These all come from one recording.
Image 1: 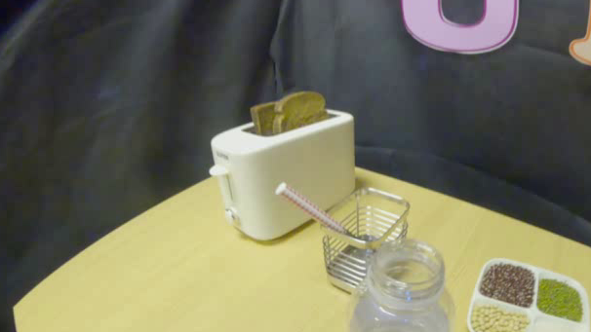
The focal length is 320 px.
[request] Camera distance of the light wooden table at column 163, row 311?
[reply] 14.7 inches.
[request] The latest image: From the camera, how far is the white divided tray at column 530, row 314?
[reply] 9.4 inches.
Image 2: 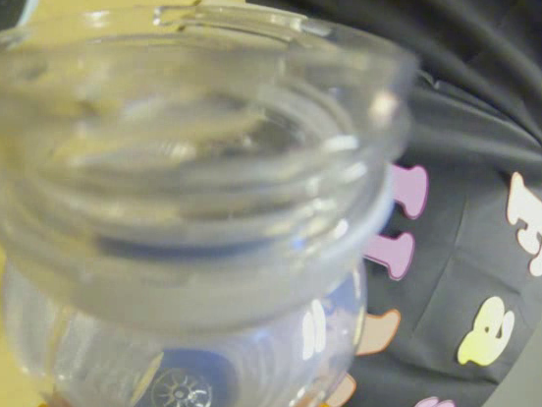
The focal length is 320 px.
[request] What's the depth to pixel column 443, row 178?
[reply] 34.8 inches.
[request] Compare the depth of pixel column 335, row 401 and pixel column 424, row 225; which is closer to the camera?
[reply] Pixel column 335, row 401.
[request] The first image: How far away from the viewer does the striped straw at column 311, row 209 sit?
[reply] 12.4 inches.
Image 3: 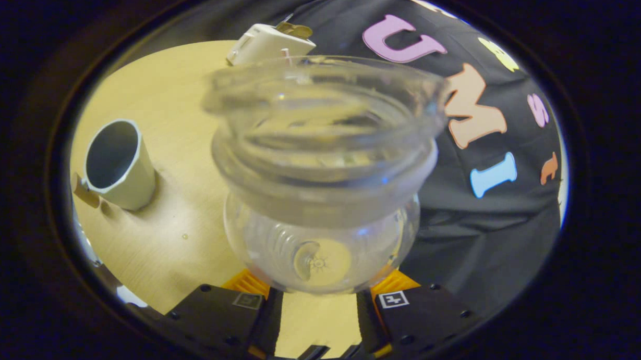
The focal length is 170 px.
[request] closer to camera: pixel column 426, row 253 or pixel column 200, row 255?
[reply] Pixel column 200, row 255.
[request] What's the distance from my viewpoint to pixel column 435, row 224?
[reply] 27.4 inches.
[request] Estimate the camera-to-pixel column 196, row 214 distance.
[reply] 8.1 inches.
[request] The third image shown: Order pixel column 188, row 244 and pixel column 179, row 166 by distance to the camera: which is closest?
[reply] Pixel column 188, row 244.
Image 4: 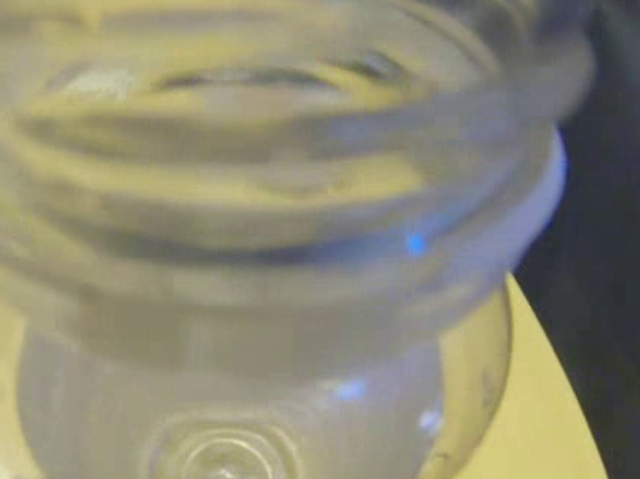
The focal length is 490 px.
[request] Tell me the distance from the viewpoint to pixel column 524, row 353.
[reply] 14.8 inches.
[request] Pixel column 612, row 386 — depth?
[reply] 28.6 inches.
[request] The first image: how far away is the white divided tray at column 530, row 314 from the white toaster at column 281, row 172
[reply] 14.7 inches.
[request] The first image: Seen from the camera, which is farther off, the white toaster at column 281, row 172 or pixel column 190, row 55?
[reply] Pixel column 190, row 55.
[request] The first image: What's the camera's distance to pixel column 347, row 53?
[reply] 32.8 inches.
